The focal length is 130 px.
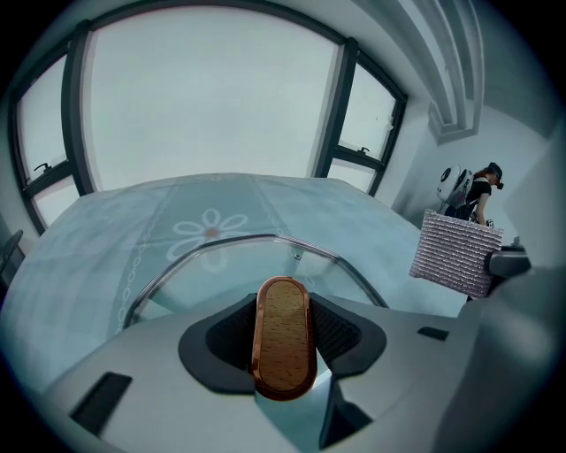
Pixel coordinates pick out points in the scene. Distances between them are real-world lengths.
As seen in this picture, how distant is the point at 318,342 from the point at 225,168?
92.9cm

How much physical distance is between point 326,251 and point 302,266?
61 millimetres

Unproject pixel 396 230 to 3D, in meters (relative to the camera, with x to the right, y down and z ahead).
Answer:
(0.364, 0.009, 0.352)

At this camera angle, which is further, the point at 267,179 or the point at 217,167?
the point at 217,167

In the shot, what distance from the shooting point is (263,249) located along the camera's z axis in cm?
21.0

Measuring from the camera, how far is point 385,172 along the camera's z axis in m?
1.23

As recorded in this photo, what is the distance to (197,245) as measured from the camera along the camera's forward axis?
19.1 cm

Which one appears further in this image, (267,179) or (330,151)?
(330,151)

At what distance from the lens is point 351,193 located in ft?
1.82

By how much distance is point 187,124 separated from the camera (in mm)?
531

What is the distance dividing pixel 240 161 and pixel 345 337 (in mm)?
933

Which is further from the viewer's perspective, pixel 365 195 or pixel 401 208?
pixel 401 208

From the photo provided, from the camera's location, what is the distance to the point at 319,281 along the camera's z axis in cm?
17.7

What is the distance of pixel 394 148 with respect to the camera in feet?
3.48

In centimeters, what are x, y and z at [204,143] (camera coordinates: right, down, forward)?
(-45.5, -49.1, 63.8)

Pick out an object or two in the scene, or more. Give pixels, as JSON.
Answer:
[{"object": "person", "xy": [482, 189]}]

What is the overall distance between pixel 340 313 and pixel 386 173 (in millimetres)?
1746

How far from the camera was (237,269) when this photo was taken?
0.17 meters
